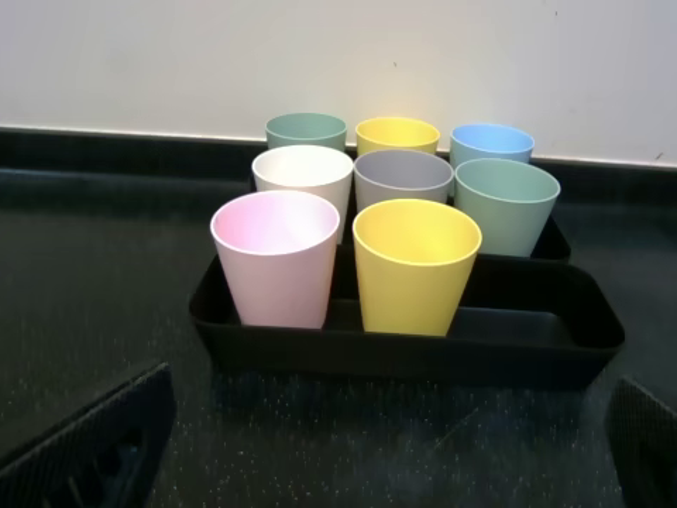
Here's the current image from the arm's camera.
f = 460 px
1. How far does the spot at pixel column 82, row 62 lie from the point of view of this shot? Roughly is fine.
About 0.47m
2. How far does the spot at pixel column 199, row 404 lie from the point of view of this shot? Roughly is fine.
About 0.27m
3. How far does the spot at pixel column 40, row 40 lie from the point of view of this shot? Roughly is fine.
About 0.47m
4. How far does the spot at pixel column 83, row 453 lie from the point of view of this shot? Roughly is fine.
About 0.07m
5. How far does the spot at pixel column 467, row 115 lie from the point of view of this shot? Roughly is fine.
About 0.45m
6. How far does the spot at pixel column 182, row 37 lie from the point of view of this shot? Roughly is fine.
About 0.45m
